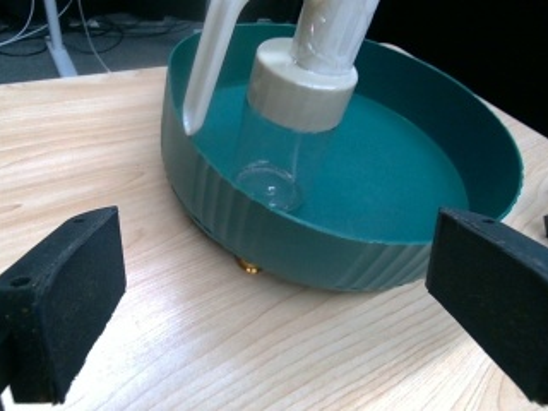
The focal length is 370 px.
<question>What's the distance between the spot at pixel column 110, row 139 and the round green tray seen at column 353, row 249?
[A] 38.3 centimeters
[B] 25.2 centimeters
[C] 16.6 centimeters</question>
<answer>B</answer>
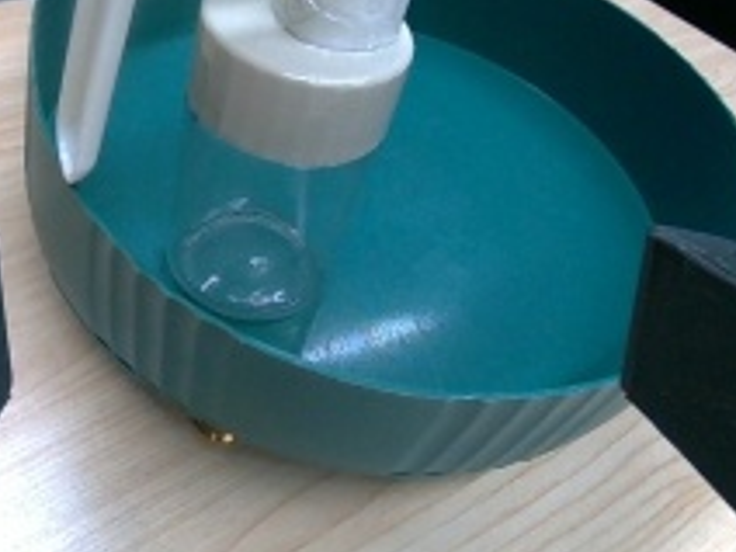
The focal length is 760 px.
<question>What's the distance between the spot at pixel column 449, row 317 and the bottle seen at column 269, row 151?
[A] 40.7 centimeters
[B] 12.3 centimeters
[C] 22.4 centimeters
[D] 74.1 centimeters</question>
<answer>B</answer>
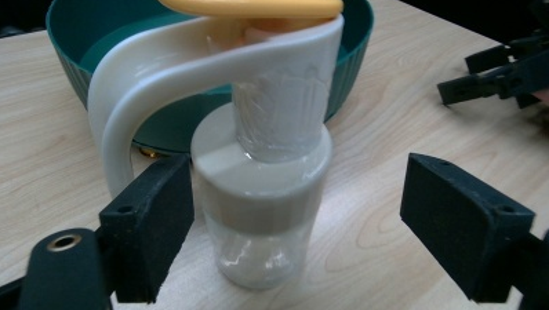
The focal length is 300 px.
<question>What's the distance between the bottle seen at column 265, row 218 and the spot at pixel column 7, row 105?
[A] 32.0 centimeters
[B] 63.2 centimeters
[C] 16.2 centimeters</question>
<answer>A</answer>
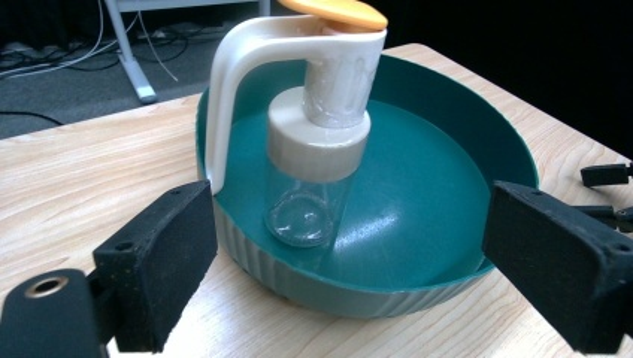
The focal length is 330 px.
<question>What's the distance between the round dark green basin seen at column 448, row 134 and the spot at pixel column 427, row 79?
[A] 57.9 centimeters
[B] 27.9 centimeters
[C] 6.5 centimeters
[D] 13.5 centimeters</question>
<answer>C</answer>
